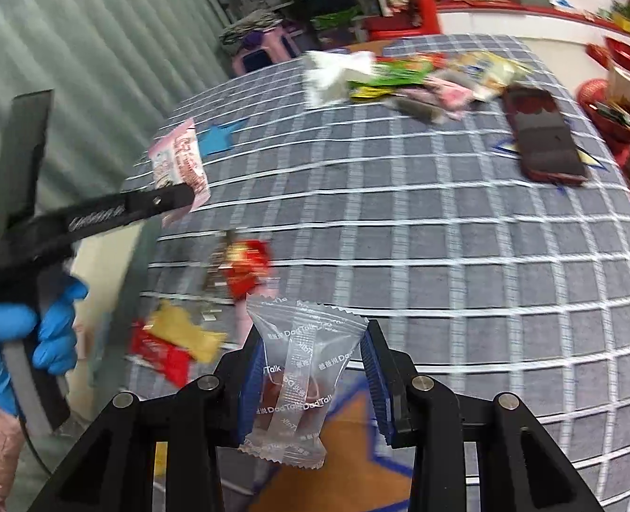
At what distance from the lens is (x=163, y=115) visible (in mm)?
920

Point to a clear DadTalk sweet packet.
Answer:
(299, 369)

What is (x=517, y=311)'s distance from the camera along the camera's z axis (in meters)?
0.162

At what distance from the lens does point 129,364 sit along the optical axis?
0.831 feet

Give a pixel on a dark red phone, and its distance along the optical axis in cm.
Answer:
(544, 138), 20.8 cm

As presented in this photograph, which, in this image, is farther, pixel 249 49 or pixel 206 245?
pixel 249 49

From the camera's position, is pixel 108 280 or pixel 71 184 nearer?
pixel 108 280

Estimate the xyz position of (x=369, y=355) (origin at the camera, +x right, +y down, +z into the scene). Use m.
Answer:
(0.019, 0.035, 0.097)

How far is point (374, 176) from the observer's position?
0.264m

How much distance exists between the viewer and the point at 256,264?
23.4cm

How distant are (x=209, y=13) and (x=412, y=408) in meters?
1.901

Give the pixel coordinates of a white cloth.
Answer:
[332, 72]

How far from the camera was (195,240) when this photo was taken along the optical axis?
1.010 feet

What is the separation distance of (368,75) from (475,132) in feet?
0.523

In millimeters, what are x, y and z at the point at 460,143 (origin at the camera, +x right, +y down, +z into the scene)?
(147, -113, 251)

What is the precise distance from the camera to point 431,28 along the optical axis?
0.949 metres

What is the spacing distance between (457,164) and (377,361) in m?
0.224

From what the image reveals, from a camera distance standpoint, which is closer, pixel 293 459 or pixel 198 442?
pixel 198 442

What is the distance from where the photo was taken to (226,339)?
9.06 inches

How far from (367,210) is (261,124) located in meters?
0.243
